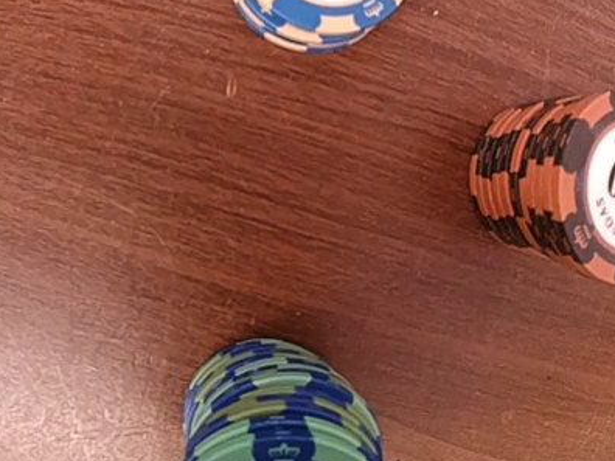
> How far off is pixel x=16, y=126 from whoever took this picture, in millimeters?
About 112 millimeters.
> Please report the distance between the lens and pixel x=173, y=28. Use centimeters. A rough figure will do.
About 12 centimeters from the camera.
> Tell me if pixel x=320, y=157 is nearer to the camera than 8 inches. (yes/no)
yes
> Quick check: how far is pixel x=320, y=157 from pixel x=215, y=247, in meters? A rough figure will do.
approx 0.03 meters
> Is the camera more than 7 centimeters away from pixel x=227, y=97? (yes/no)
yes
